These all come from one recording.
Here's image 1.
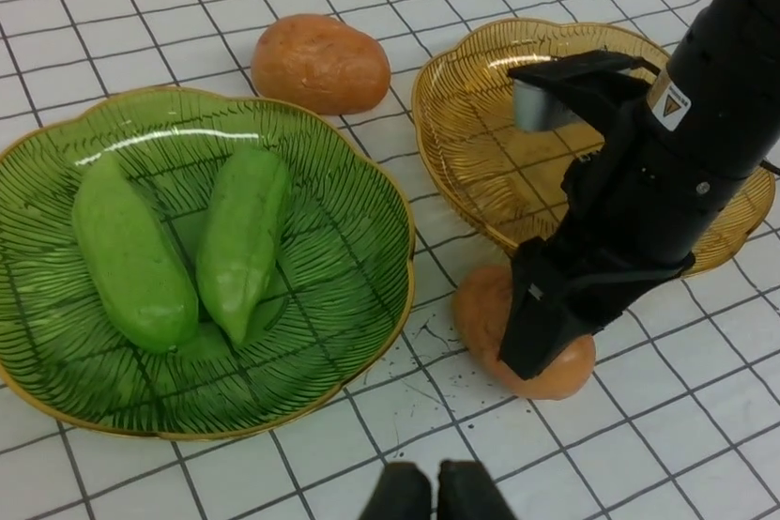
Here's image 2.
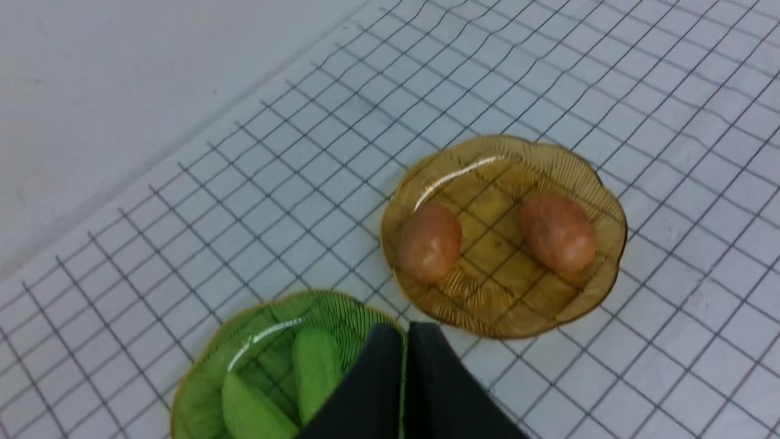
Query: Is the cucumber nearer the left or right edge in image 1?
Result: Left.
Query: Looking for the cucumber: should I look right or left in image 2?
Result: Left.
